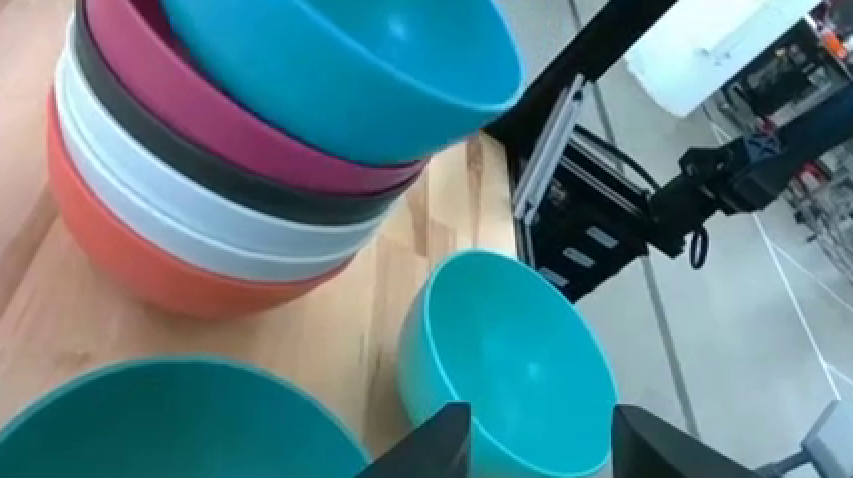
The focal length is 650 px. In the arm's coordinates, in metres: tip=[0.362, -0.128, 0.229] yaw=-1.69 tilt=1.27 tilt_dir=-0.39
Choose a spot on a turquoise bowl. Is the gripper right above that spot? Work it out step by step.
Turquoise bowl: pixel (179, 455)
Spot straight below the gripper: below the image
Gap right in the image ≈ -0.017 m
Gap up in the image ≈ 0.089 m
Image right, in the arm's axes = (cos(yaw), sin(yaw)) = (cos(-1.69), sin(-1.69)) = (-0.119, -0.993)
Image up, in the arm's axes = (-sin(yaw), cos(yaw)) = (0.993, -0.119)
Move = gap right × image right + gap up × image up = -0.017 × (-0.119, -0.993) + 0.089 × (0.993, -0.119) = (0.090, 0.006) m
New position = tip + move = (0.362, -0.128) + (0.090, 0.006) = (0.452, -0.122) m
Distance to move = √(0.090² + 0.006²) = 0.090 m
Lined up (within 0.02 m)? 0.090 ≥ 0.02, so no
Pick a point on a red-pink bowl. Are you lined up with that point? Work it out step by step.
Red-pink bowl: pixel (173, 91)
Spot straight below the gripper: below the image
Gap right in the image ≈ -0.085 m
Gap up in the image ≈ 0.139 m
Image right, in the arm's axes = (cos(yaw), sin(yaw)) = (cos(-1.69), sin(-1.69)) = (-0.119, -0.993)
Image up, in the arm's axes = (-sin(yaw), cos(yaw)) = (0.993, -0.119)
Move = gap right × image right + gap up × image up = -0.085 × (-0.119, -0.993) + 0.139 × (0.993, -0.119) = (0.148, 0.068) m
New position = tip + move = (0.362, -0.128) + (0.148, 0.068) = (0.510, -0.060) m
Distance to move = √(0.148² + 0.068²) = 0.163 m
Lined up (within 0.02 m)? 0.163 ≥ 0.02, so no
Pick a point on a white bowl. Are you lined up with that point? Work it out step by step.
White bowl: pixel (213, 255)
Spot straight below the gripper: below the image
Gap right in the image ≈ -0.046 m
Gap up in the image ≈ 0.138 m
Image right, in the arm's axes = (cos(yaw), sin(yaw)) = (cos(-1.69), sin(-1.69)) = (-0.119, -0.993)
Image up, in the arm's axes = (-sin(yaw), cos(yaw)) = (0.993, -0.119)
Move = gap right × image right + gap up × image up = -0.046 × (-0.119, -0.993) + 0.138 × (0.993, -0.119) = (0.143, 0.029) m
New position = tip + move = (0.362, -0.128) + (0.143, 0.029) = (0.505, -0.099) m
Distance to move = √(0.143² + 0.029²) = 0.146 m
Lined up (within 0.02 m)? 0.146 ≥ 0.02, so no
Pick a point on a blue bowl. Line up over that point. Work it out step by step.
Blue bowl: pixel (361, 13)
Spot straight below the gripper: below the image
Gap right in the image ≈ -0.043 m
Gap up in the image ≈ 0.261 m
Image right, in the arm's axes = (cos(yaw), sin(yaw)) = (cos(-1.69), sin(-1.69)) = (-0.119, -0.993)
Image up, in the arm's axes = (-sin(yaw), cos(yaw)) = (0.993, -0.119)
Move = gap right × image right + gap up × image up = -0.043 × (-0.119, -0.993) + 0.261 × (0.993, -0.119) = (0.264, 0.012) m
New position = tip + move = (0.362, -0.128) + (0.264, 0.012) = (0.626, -0.116) m
Distance to move = √(0.264² + 0.012²) = 0.264 m
Lined up before the move (within 0.02 m)? 0.264 ≥ 0.02, so no
